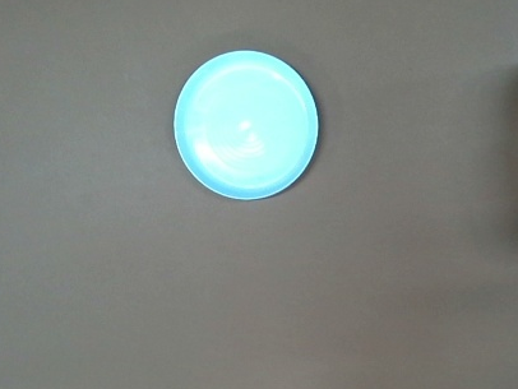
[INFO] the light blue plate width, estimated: 0.184 m
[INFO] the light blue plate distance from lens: 0.642 m
